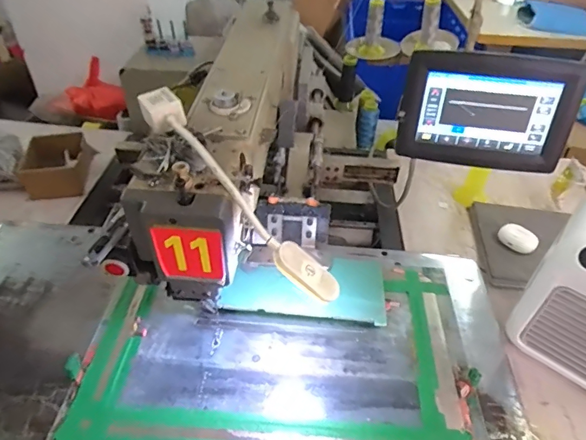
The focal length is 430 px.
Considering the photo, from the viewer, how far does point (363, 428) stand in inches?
19.18

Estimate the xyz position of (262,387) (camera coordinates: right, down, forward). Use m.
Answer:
(-0.037, 0.202, 0.522)

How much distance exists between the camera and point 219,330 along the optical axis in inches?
22.78

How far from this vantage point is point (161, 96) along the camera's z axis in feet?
1.648

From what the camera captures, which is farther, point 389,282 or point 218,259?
point 389,282

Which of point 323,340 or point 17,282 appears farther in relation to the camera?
point 17,282

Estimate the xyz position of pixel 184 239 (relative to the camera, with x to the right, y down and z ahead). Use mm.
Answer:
(-106, 19, 422)

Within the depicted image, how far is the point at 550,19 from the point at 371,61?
4.597 ft

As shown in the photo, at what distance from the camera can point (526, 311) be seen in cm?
53.5

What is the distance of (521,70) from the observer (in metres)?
0.515

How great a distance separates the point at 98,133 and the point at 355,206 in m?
0.645

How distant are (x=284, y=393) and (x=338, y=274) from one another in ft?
0.580

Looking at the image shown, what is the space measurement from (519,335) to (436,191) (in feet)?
1.108

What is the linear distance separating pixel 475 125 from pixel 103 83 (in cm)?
101.1

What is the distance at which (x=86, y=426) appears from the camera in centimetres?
48.1

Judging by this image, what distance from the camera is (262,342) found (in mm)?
565

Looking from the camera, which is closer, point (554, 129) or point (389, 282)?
point (554, 129)

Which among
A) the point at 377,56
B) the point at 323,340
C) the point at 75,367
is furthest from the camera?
the point at 377,56

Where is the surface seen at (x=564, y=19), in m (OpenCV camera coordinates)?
(1.206, -0.888, 1.915)

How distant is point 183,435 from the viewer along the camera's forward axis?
0.478 m

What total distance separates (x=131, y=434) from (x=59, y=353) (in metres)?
0.152

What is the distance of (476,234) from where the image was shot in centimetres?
72.8

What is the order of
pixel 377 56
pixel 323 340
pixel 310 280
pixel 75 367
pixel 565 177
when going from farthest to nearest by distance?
pixel 377 56, pixel 565 177, pixel 323 340, pixel 75 367, pixel 310 280
